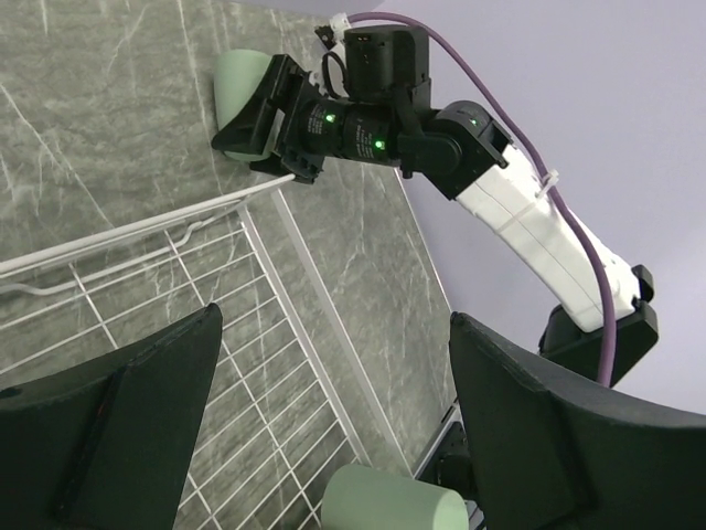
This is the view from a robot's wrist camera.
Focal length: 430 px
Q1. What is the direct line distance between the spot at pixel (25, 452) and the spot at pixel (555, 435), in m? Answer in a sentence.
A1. From the spot at pixel (25, 452) to the spot at pixel (555, 435) it is 0.082 m.

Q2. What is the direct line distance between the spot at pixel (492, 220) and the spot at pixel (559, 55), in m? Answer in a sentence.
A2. From the spot at pixel (492, 220) to the spot at pixel (559, 55) it is 0.432 m.

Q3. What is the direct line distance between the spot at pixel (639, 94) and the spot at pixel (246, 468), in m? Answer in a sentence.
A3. From the spot at pixel (639, 94) to the spot at pixel (246, 468) it is 0.715 m.

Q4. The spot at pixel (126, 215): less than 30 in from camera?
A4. yes

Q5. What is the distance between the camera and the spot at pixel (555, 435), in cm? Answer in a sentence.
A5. Seen from the camera, the spot at pixel (555, 435) lies at a depth of 7.2 cm.

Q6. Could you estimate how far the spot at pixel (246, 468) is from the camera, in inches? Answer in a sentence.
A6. From where the picture was taken, the spot at pixel (246, 468) is about 17.3 in away.

